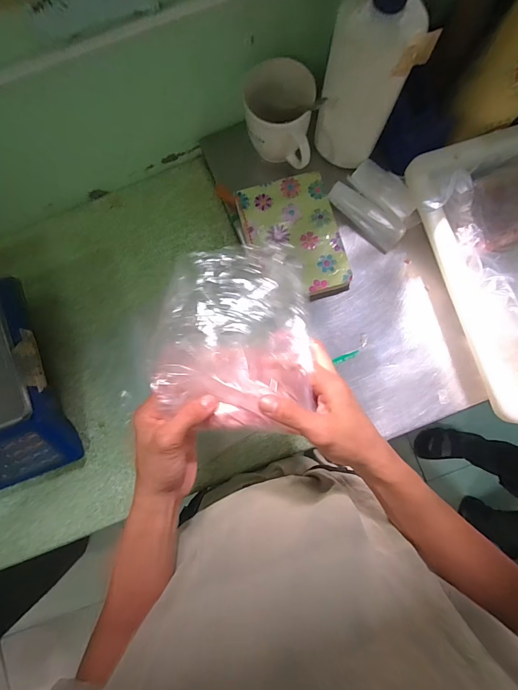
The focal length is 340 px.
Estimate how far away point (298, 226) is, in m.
0.553
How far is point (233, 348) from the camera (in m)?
0.362
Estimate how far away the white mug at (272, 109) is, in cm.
52.6
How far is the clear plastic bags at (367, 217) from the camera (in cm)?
56.7
